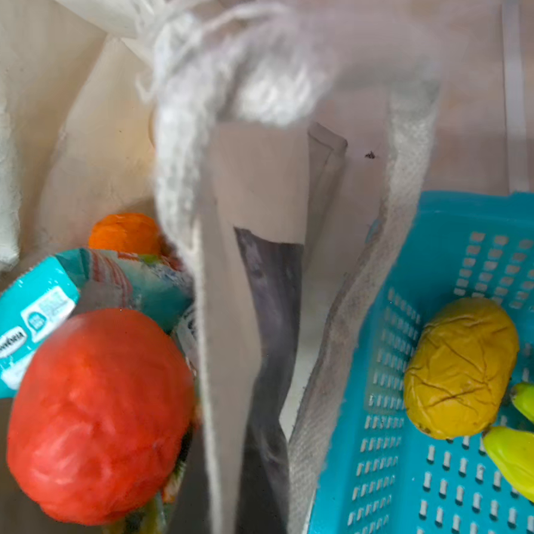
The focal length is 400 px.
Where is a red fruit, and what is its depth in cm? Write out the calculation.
Position in the image: (106, 396)
Endpoints: (20, 388), (180, 444)
Apparent span = √((180 - 20)² + (444 - 388)²) = 170 px
Actual span ≈ 6.4 cm
Depth = focal length × actual span / apparent span = 400 × 6.4 / 170 = 15.1 cm
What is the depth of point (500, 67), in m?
0.325
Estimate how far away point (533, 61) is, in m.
0.316
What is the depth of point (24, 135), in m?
0.248
